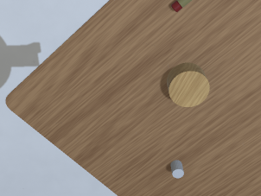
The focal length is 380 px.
Input: Tell me how far it is between point [42, 188] and the cap at [177, 168]. I need it in inches.
Output: 7.6 inches
Input: Tell me how far it is between point [168, 79] and the cylinder at [188, 84]. I need it in inches.
Output: 1.0 inches
Input: Tell me how far it is between point [238, 153] and point [167, 130]. I need it in inches.
Output: 4.2 inches
Input: For this image, determine the depth of the cap at [177, 168]. I need it in inches.
Output: 19.9 inches
Input: Where along the depth axis is the cylinder at [188, 84], counting from the camera (inches)?
Output: 17.3 inches
